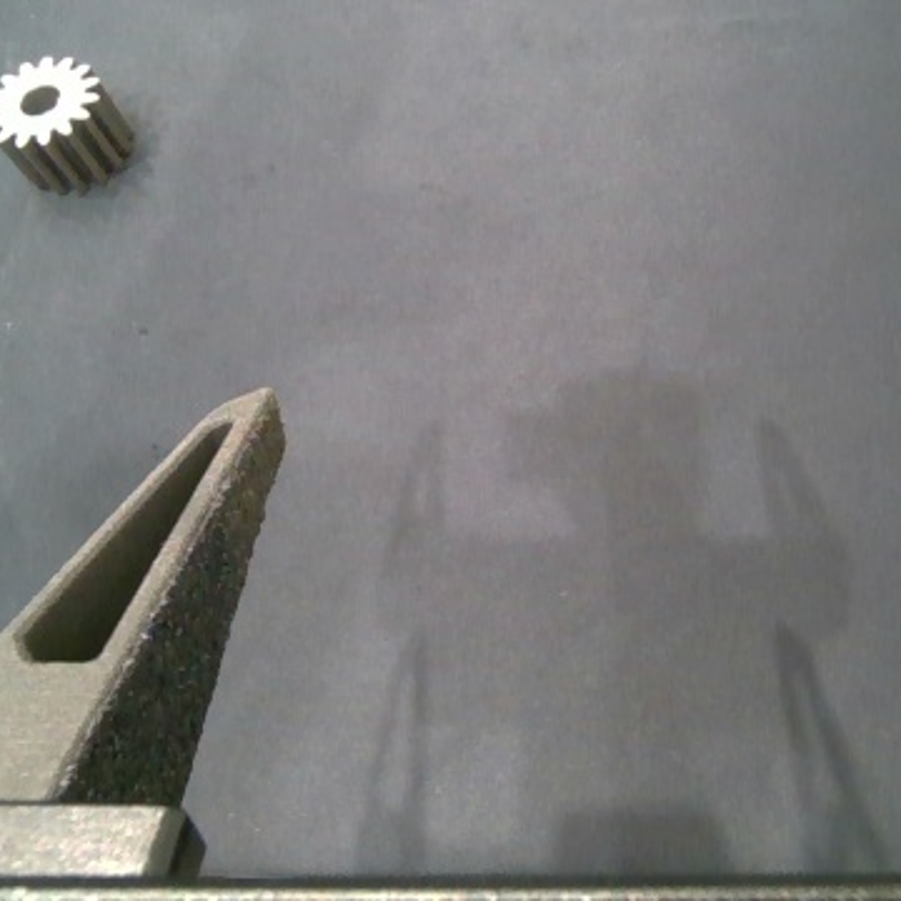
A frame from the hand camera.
1. What gripper opening do I need for the small gear near (53, 121) (millimeters)? A rough figure will do.
39 mm
